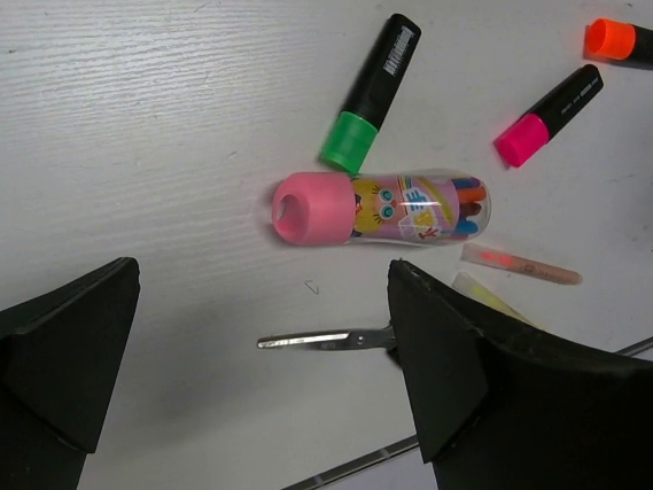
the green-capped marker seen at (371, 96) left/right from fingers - Right by 6.2 cm
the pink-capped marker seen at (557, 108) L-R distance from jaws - Right by 20.9 cm
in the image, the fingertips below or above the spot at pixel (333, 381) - Above
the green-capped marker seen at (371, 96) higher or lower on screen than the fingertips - Higher
